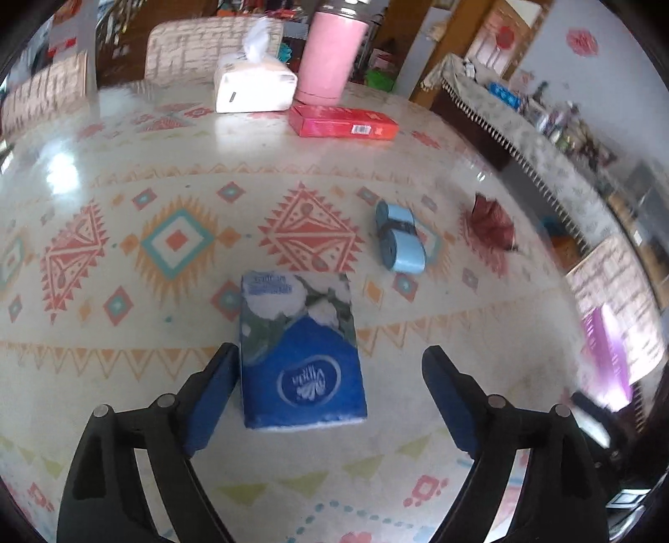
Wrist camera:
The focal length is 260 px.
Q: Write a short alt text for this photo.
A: A robot gripper reaching towards a blue tissue packet on a table with a patterned cloth.
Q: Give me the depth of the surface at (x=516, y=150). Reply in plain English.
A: Somewhere near 864 millimetres.
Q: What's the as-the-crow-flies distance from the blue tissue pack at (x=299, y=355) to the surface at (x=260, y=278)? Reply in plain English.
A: Roughly 41 millimetres.
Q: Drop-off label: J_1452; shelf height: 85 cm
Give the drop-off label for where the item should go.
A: J_1452
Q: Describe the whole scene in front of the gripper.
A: A dark two-fingered gripper reaches over a table covered with a cloth of pastel geometric patterns, with a blue, white and green packet between its fingers. Further back are a blue rolled item with a dark band, a crumpled dark red object, a red box, a white tissue box and a pink container. Woven-looking chairs surround the table, and a cluttered counter with a patterned cover runs along the right.
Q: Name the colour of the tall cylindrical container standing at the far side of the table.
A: Pink, with a dark top
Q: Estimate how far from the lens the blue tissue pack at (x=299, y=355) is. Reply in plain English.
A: It's 104 millimetres away.
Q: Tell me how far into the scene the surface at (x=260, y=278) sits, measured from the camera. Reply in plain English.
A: The camera is 120 millimetres from the surface at (x=260, y=278).
